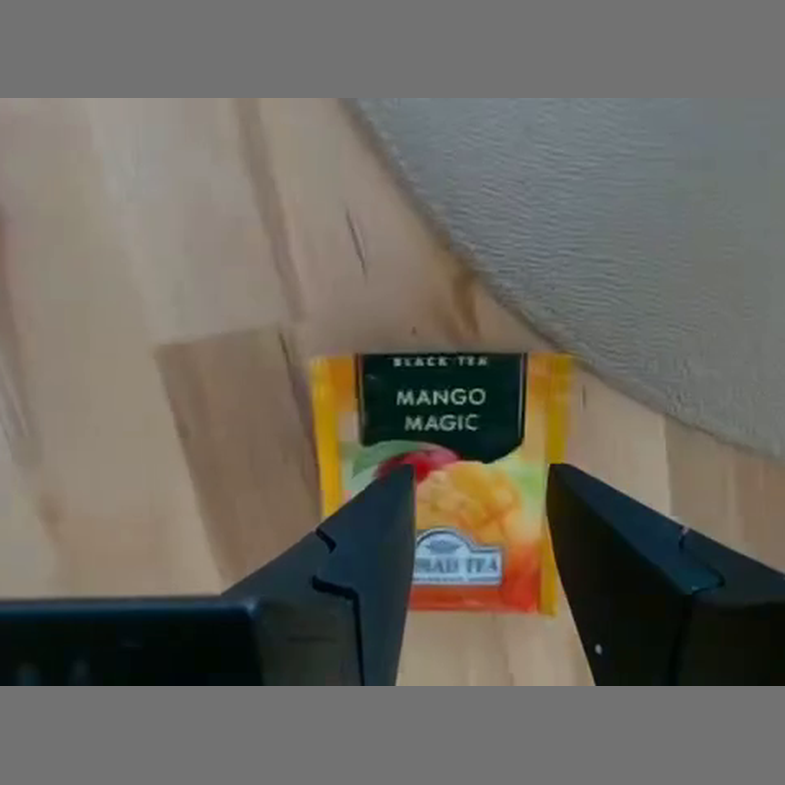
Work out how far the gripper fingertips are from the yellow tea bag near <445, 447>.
Distance is 2.7 centimetres.
